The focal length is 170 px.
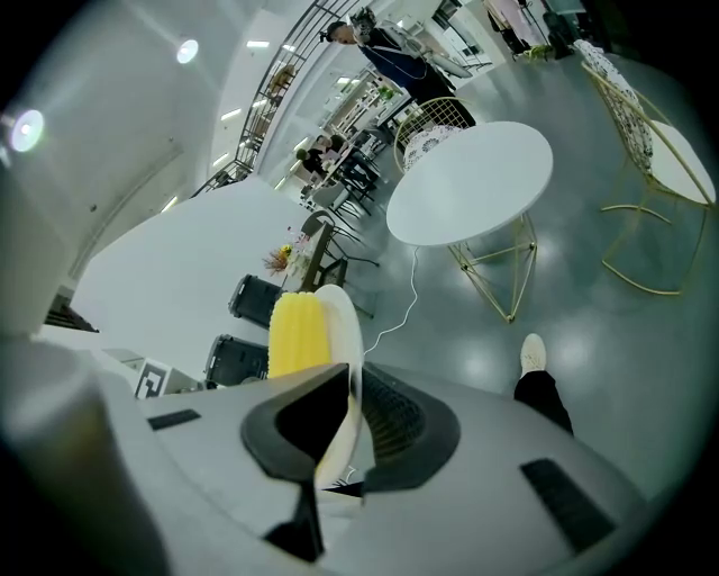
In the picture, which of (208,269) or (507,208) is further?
(208,269)

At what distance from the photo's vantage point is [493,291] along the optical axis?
72.6 cm

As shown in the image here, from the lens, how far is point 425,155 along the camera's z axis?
1.735 ft

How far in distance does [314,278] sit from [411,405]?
1.101 metres

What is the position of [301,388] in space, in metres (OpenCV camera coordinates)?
(-0.027, 0.050, 0.071)

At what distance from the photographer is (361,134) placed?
352.0 centimetres

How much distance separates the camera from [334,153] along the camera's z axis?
2461 millimetres

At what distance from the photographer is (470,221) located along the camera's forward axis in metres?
0.293

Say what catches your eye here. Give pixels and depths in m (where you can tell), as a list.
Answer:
- plate [343,325]
- corn [298,333]: 0.126 m
- tabletop [471,179]: 0.330 m

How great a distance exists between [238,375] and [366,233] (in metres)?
2.254

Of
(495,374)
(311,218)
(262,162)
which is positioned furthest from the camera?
(262,162)

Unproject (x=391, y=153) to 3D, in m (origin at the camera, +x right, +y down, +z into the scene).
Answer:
(0.676, -2.642, 2.909)

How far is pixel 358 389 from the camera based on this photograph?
103mm

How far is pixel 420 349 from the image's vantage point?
916 mm

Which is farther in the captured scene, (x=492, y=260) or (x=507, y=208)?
(x=492, y=260)

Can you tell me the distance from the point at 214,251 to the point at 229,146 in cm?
431.4

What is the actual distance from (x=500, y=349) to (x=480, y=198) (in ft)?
2.236

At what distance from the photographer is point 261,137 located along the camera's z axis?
12.396 feet
